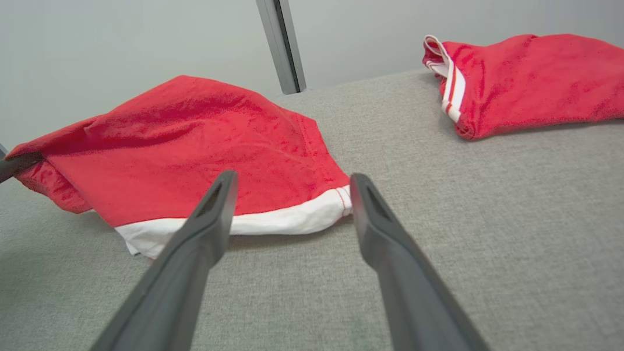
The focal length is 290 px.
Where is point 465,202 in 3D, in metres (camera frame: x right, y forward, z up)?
(0.110, 0.210, -0.019)

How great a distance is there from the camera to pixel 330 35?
0.634m

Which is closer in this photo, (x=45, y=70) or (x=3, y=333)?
(x=3, y=333)

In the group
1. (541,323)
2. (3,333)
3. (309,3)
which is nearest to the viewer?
(541,323)

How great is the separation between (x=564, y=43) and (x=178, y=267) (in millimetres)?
426

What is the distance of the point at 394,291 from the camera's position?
0.072 meters

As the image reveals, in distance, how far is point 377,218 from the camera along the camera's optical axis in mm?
87

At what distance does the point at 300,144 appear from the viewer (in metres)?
0.258

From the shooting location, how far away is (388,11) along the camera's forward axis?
1.969 ft

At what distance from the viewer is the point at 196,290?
0.230ft

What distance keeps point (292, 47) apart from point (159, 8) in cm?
30.7

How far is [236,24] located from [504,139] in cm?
58.6

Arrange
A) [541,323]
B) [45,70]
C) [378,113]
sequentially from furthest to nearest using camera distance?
[45,70] → [378,113] → [541,323]

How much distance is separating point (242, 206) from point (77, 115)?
859 mm

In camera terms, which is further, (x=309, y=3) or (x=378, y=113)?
(x=309, y=3)

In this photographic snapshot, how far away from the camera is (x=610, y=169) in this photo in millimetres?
210

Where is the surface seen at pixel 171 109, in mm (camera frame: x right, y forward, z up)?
(-124, 241, 58)

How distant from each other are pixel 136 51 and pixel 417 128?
2.288ft

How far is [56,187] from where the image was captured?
224mm

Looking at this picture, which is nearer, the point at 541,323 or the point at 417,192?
the point at 541,323

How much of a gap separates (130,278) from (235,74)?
583mm

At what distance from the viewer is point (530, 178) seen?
8.48 inches

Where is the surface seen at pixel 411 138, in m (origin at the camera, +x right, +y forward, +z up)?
(0.094, 0.274, 0.036)
